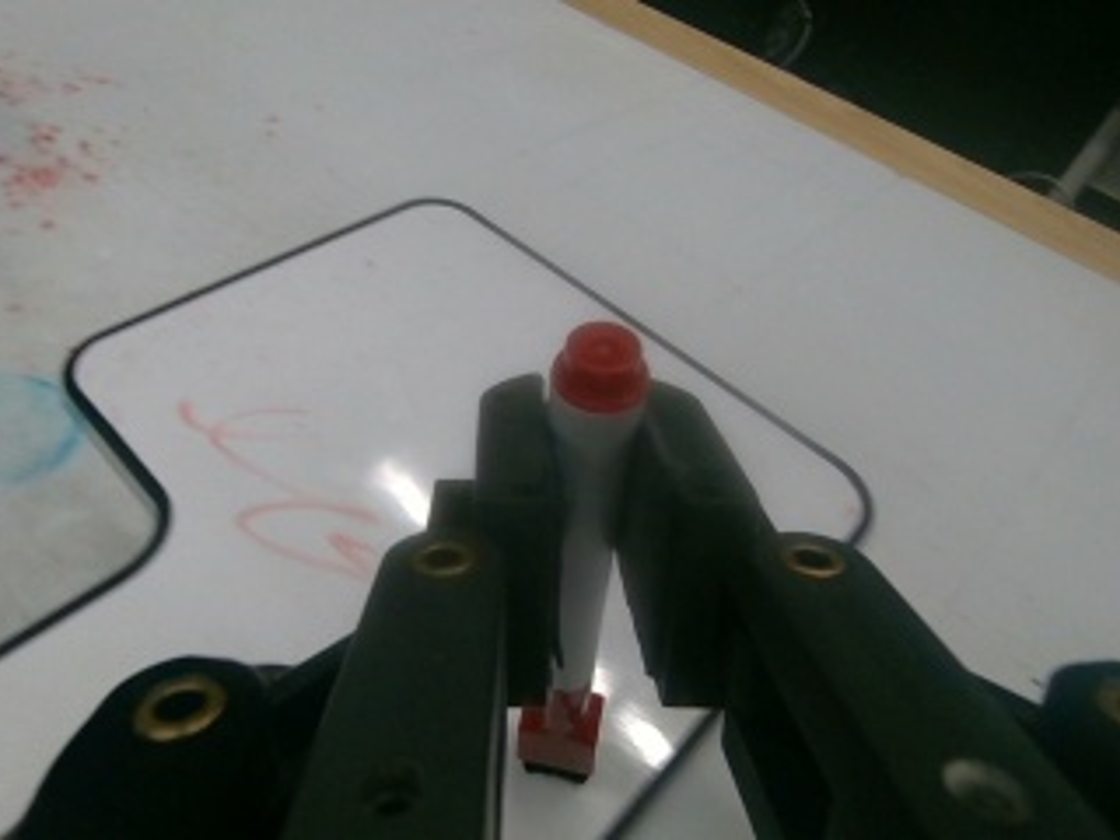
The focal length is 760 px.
grip width for the red cap:
1.1 centimeters
the red cap depth:
8.8 centimeters
